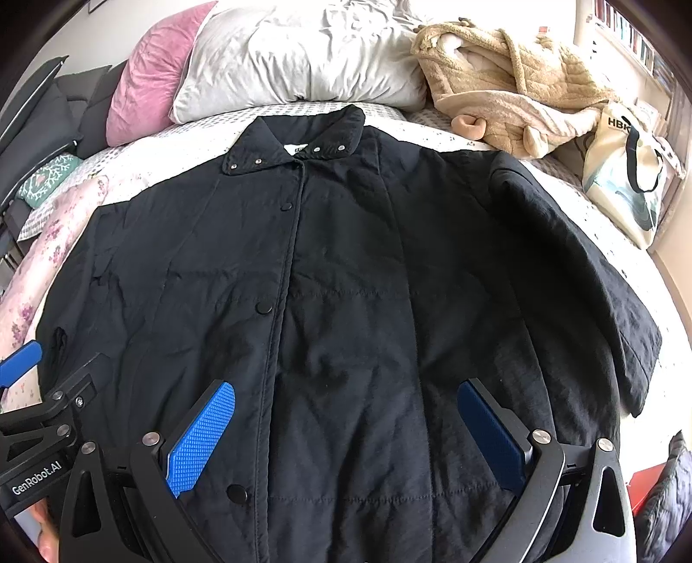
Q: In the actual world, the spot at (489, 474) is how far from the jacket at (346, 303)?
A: 7.6 inches
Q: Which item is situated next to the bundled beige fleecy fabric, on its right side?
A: A pale tote bag
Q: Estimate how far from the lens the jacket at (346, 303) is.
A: 9.7 inches
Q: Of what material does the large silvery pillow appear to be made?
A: It appears to be covered in a shiny, satin-like fabric.
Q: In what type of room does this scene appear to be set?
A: A bedroom
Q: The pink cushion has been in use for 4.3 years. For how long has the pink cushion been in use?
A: 4.3 years
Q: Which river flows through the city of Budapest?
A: The Danube flows through Budapest.
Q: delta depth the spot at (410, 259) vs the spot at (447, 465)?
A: 4.7 inches
